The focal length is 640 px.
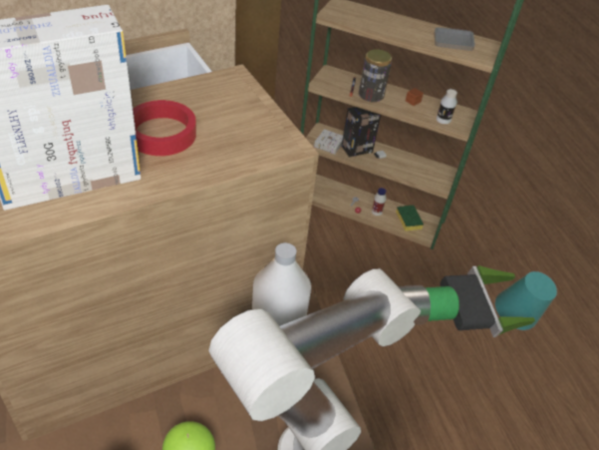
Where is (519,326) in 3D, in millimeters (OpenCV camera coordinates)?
(366, 170, 1079)

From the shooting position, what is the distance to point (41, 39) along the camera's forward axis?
2.148ft

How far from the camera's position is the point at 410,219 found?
8.003ft

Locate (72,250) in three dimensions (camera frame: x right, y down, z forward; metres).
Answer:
(-0.281, 0.032, 0.781)

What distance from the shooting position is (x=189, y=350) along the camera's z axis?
3.462ft

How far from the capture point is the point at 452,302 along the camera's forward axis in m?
1.037

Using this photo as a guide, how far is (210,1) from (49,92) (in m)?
1.028

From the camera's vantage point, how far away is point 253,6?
256.6 centimetres

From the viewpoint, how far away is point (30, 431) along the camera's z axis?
0.986 m

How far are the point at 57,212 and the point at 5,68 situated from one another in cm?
18.8

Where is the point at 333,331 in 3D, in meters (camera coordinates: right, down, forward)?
(0.043, 0.135, 0.808)

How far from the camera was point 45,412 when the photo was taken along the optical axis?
972 mm

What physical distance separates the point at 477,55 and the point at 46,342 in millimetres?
1511

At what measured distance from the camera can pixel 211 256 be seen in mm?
922

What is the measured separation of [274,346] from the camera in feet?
2.242

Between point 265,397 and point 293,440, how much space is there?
37.7 cm
